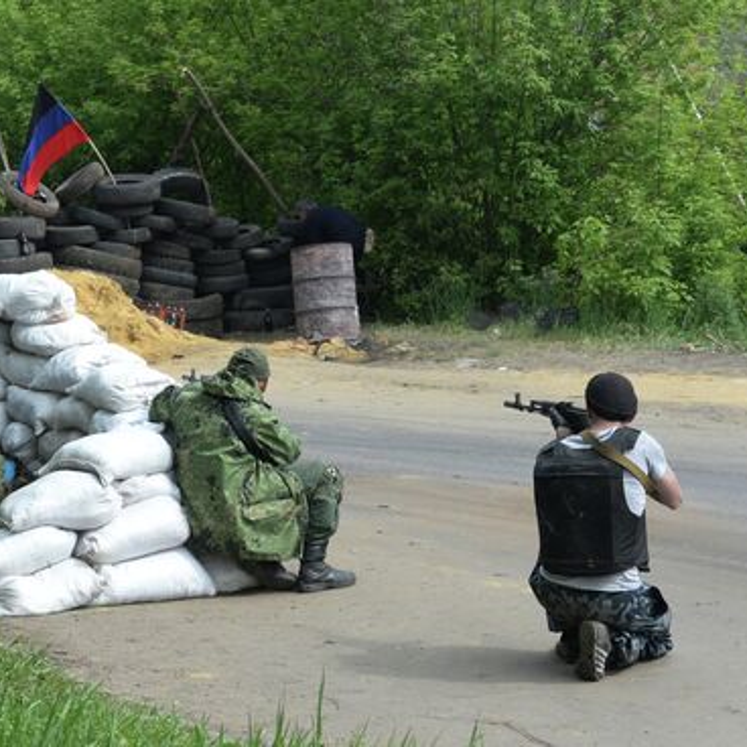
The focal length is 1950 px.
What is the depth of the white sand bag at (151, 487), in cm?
950.0
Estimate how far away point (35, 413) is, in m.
11.133
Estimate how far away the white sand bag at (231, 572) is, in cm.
953.9
